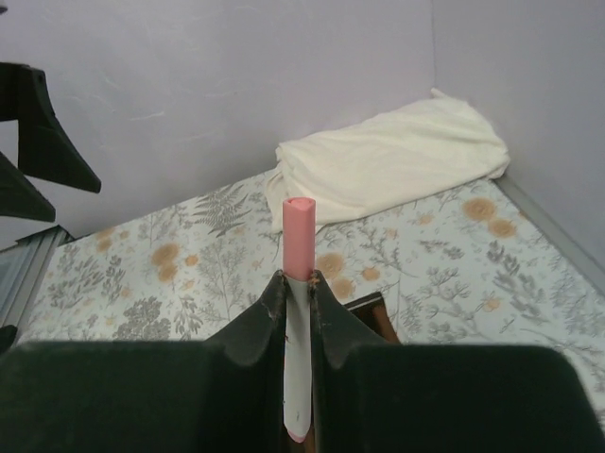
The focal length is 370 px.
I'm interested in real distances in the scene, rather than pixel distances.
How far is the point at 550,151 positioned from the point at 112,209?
693mm

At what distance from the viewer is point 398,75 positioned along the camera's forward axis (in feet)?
2.052

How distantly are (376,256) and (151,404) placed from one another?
1.448 feet

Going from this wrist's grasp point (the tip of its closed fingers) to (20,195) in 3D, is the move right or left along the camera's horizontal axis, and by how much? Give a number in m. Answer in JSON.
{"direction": "left", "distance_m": 0.209}

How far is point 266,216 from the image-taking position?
56.7 centimetres

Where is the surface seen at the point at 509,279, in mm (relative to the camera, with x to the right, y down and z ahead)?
(220, 52, 391)

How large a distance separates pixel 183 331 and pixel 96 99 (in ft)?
1.240

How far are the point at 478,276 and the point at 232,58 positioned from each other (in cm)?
45.7

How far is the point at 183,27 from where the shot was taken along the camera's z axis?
51.8 cm

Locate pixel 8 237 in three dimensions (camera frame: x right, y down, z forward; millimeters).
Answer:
(-562, 13, 701)

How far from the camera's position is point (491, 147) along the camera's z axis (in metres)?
0.498

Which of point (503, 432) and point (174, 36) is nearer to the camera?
point (503, 432)

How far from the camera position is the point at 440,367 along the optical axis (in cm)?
3.3

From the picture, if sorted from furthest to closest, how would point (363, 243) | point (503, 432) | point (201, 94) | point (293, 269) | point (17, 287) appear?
point (17, 287) → point (201, 94) → point (363, 243) → point (293, 269) → point (503, 432)

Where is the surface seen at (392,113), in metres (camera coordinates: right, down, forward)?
(0.149, -0.193, 0.612)

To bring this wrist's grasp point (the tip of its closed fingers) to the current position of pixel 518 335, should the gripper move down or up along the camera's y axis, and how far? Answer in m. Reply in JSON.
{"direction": "down", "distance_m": 0.081}

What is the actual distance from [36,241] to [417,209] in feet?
2.294

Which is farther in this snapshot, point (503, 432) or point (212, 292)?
point (212, 292)

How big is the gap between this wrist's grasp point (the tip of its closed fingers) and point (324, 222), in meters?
0.360

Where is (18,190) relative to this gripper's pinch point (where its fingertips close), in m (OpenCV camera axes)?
(-0.210, -0.049, 0.123)

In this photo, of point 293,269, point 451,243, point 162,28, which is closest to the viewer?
point 293,269

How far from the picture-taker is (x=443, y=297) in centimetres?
39.8

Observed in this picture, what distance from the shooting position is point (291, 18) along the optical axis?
1.763 feet

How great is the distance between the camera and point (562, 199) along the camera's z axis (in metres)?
0.422

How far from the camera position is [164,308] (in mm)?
497

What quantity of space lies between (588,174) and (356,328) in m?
0.408

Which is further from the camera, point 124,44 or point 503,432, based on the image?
point 124,44
